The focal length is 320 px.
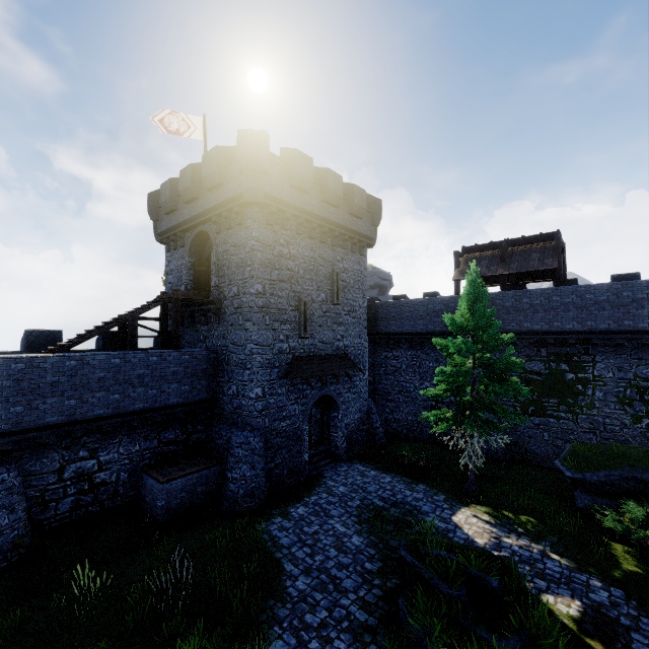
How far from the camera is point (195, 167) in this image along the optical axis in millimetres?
17859

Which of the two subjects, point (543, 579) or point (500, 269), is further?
point (500, 269)

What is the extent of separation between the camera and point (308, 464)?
1830cm

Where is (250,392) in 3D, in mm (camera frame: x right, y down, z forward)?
(-3485, 3245, 15383)

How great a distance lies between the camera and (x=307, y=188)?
56.3ft

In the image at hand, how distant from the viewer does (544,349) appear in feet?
64.3

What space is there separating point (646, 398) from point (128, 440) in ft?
83.3

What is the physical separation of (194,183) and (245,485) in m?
15.6

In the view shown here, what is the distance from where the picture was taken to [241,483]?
14.1 meters

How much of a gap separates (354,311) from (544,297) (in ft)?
37.0

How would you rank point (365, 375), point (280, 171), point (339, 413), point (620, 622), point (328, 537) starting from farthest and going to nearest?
point (365, 375)
point (339, 413)
point (280, 171)
point (328, 537)
point (620, 622)

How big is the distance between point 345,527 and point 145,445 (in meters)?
9.63

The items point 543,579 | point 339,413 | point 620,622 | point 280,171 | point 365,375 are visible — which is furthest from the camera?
point 365,375

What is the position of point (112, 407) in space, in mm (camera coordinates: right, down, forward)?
(-8854, 3444, 13523)

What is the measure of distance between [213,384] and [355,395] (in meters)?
9.10

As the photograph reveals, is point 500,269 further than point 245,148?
Yes

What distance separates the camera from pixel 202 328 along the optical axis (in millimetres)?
18359

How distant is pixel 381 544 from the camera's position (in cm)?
1166

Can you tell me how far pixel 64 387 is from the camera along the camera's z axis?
486 inches

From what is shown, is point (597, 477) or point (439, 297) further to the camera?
point (439, 297)

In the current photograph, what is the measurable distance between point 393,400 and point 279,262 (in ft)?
50.5

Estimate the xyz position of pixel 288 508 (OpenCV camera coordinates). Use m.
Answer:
(-1.52, 7.75, 13.67)

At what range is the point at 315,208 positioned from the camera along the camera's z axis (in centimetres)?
1811
